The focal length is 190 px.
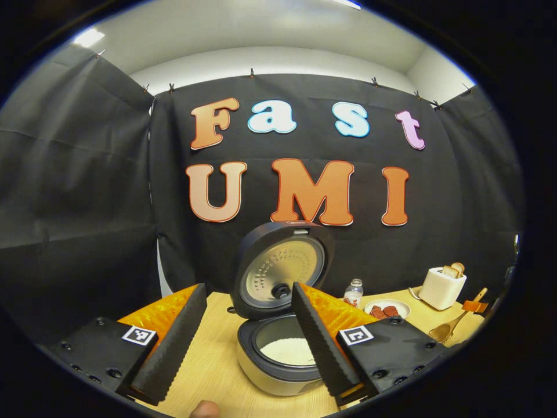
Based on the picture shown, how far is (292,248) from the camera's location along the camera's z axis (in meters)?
0.34

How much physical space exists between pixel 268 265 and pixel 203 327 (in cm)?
44.5

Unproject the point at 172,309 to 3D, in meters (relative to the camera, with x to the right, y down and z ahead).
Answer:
(-0.064, 0.074, 0.087)

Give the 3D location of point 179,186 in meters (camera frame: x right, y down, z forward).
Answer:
(-0.542, -0.144, 0.915)

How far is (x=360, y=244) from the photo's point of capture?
773 millimetres

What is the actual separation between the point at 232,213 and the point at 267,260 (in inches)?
21.18

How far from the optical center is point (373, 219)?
76.8 centimetres

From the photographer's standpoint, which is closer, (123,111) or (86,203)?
(86,203)

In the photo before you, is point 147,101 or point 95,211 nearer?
point 95,211

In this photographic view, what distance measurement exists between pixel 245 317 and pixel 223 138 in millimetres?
854

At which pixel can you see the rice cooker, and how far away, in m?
(281,342), 0.343 m

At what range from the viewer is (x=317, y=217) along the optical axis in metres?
0.78

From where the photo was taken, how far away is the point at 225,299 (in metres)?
0.73

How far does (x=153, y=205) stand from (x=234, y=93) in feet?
2.85

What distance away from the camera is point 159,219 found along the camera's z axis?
0.89 meters

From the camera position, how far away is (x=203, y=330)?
0.47 meters

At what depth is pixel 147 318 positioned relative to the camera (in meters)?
0.07

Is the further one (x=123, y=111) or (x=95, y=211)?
(x=123, y=111)
